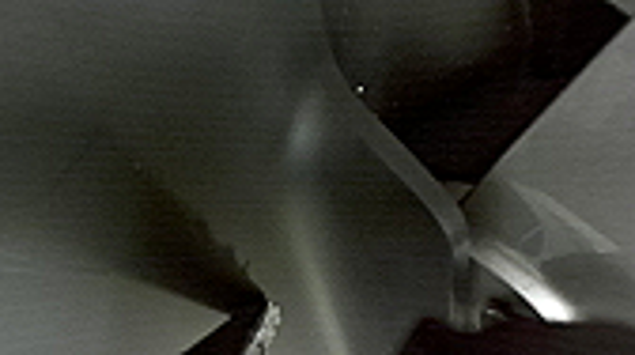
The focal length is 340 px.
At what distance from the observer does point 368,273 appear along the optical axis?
0.130m

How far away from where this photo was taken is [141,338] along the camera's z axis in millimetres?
102

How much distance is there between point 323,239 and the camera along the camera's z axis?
12.6cm

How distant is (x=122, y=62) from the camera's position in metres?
0.083

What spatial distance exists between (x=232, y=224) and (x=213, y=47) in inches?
2.13

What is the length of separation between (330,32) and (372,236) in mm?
90

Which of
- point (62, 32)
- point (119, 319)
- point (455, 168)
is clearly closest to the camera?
point (62, 32)

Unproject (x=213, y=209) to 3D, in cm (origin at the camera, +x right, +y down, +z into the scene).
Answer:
(-3.1, 0.7, 10.6)

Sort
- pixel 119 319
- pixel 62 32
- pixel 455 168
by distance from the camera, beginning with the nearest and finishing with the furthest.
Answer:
pixel 62 32, pixel 119 319, pixel 455 168

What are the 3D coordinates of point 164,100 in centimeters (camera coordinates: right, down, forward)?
(-4.0, -2.3, 9.1)

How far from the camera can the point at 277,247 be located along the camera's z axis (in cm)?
12.1

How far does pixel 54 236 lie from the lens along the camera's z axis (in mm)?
83

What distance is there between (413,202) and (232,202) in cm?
5.8

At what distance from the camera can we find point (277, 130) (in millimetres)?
111

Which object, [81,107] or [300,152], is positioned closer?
[81,107]

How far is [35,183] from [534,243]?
14.9 cm

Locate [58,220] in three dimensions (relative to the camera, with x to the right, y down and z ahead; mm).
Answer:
(-63, 8, 83)

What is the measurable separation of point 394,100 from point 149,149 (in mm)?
128

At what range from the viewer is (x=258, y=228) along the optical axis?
116 mm

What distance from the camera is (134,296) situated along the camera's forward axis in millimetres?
98

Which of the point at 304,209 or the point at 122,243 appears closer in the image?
the point at 122,243

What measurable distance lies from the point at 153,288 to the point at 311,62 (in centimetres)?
8.7

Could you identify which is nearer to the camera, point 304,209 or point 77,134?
point 77,134
